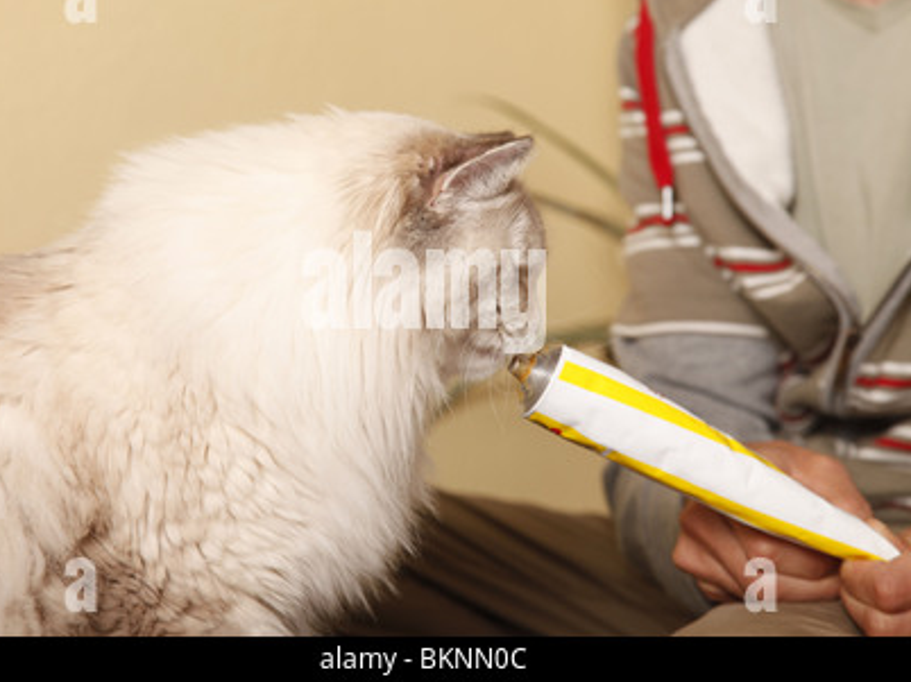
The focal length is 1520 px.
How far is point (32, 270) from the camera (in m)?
0.553
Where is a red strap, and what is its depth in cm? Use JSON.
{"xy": [653, 109], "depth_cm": 73.5}
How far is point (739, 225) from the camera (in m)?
0.716
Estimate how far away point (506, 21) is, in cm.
70.3
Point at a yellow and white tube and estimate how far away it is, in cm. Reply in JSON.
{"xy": [683, 452], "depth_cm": 53.7}
